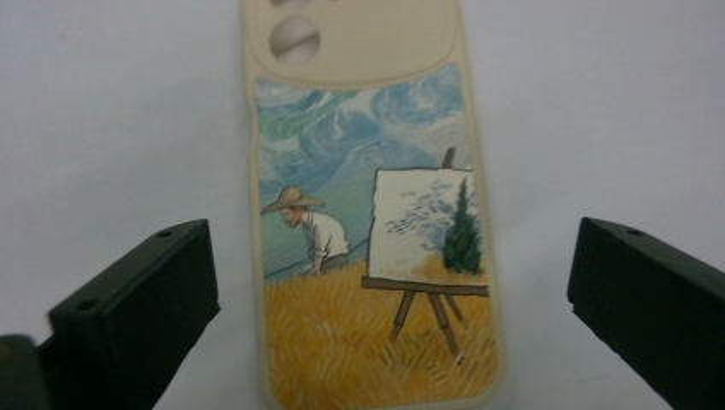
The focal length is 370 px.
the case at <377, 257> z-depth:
12.3 cm
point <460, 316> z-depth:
12.1 cm
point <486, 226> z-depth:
12.7 cm
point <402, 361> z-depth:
11.8 cm
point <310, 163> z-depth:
12.8 cm
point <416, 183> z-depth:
12.7 cm
